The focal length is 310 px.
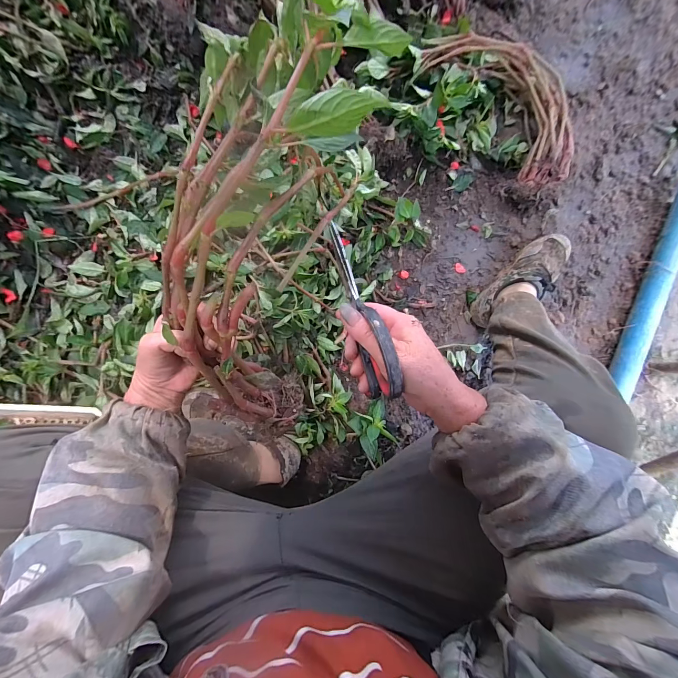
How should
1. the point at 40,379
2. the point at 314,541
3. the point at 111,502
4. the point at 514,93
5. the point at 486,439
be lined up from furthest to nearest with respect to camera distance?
the point at 514,93 > the point at 40,379 > the point at 314,541 > the point at 111,502 > the point at 486,439

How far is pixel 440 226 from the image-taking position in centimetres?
66.5

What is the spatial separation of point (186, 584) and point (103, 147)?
2.500 ft

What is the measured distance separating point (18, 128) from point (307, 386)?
731 millimetres

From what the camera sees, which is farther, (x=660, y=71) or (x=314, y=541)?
(x=660, y=71)

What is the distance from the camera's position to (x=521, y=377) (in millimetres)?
369

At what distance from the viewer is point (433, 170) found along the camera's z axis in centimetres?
64.9

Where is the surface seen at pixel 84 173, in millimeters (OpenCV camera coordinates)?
(-507, -329, 624)

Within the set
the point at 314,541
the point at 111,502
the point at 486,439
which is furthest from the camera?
the point at 314,541

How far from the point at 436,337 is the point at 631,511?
0.425 metres

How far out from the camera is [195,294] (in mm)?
288

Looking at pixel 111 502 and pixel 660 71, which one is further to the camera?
pixel 660 71

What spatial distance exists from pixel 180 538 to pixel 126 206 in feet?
1.972

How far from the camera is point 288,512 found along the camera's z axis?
0.385 meters

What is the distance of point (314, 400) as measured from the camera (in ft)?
1.963

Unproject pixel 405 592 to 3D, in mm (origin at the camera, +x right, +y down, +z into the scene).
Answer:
(72, 274, 339)

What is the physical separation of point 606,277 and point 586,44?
55.9 centimetres

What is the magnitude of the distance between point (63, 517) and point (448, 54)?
0.896 metres

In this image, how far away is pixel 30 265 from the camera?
602 millimetres

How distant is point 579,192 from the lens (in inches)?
28.31

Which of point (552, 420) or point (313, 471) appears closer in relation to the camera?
point (552, 420)

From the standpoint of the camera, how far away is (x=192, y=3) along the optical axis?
0.567m

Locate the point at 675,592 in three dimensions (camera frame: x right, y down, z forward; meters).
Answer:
(0.221, 0.167, 0.207)
